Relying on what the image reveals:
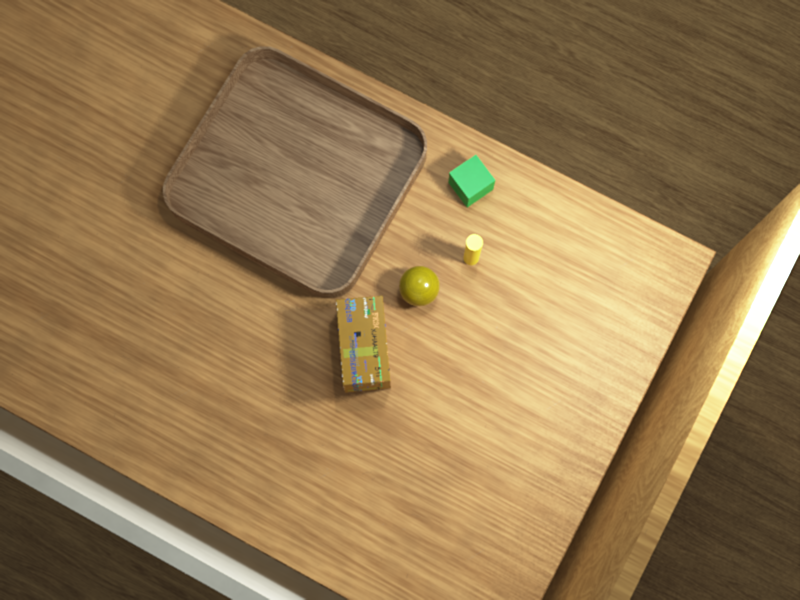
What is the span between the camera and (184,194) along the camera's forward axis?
6.034 ft

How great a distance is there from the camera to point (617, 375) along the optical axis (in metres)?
1.79

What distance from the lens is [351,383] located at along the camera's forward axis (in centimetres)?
171.1

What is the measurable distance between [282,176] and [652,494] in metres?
0.75

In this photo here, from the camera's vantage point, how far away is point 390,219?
1812 millimetres

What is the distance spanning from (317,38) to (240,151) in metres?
0.85

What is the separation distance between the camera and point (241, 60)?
1842 millimetres

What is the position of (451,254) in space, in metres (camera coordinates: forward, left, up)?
(1.823, -0.074, 0.065)

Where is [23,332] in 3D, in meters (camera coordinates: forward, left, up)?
(1.801, 0.532, -0.046)

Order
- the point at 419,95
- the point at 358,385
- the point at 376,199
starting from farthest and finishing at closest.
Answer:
the point at 419,95 → the point at 376,199 → the point at 358,385

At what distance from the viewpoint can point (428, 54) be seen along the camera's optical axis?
262.9 cm

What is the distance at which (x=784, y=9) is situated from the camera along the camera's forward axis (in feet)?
8.69

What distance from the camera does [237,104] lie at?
73.51 inches

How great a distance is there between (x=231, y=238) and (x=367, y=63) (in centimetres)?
91.1

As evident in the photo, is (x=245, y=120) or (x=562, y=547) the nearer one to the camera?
(x=562, y=547)

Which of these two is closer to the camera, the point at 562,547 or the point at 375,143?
the point at 562,547

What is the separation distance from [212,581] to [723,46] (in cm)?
170.7
